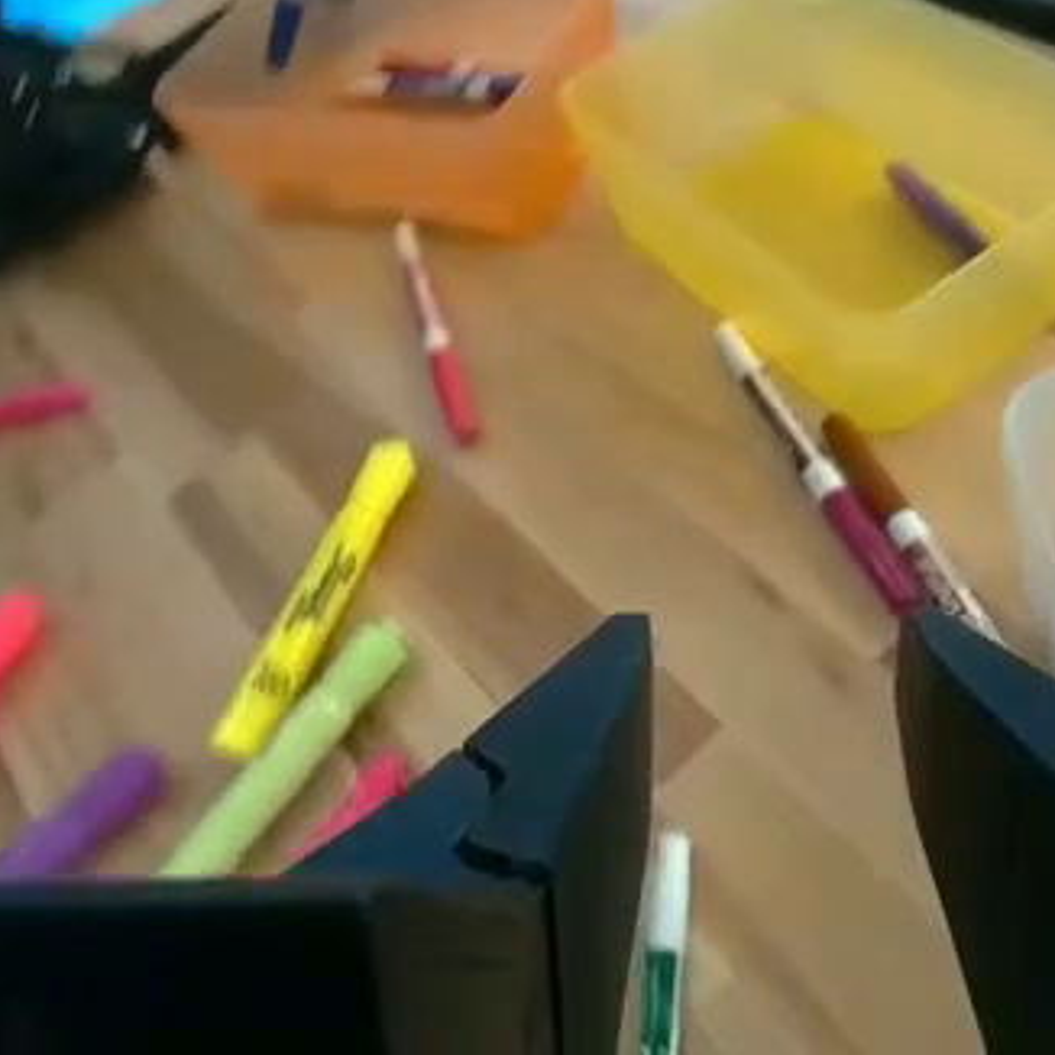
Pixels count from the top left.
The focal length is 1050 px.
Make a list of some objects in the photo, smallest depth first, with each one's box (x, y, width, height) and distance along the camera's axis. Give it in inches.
- green marker: [641, 832, 52, 223], 10.6 in
- pink marker: [715, 324, 211, 294], 12.4 in
- green marker: [162, 621, 246, 256], 12.9 in
- yellow highlighter: [214, 440, 203, 321], 13.1 in
- brown marker: [822, 414, 181, 227], 13.5 in
- red marker: [395, 220, 84, 227], 15.7 in
- purple marker: [887, 162, 103, 100], 16.0 in

